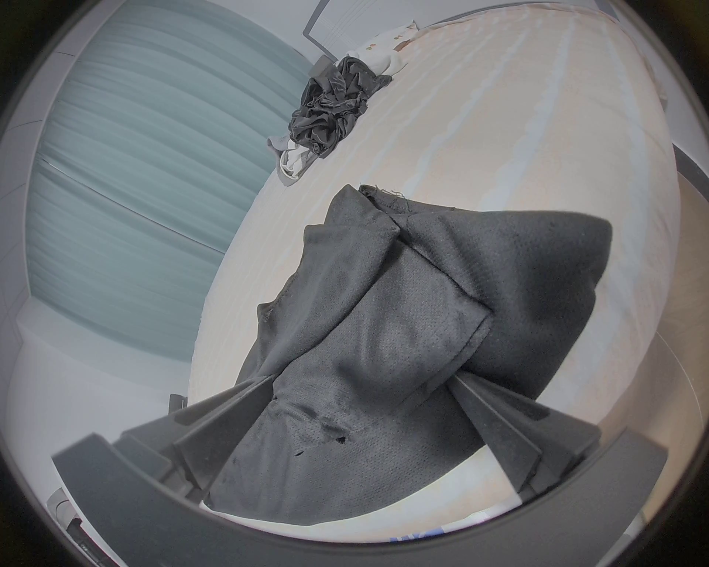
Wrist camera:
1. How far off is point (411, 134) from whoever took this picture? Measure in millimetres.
Around 170mm.
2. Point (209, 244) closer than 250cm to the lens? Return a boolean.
true
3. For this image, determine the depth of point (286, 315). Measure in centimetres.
Roughly 18.6cm from the viewpoint.
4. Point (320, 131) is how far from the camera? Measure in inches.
Approximately 11.9in.
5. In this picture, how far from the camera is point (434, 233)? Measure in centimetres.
Approximately 9.7cm.
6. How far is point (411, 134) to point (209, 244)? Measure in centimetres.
About 177.9cm.
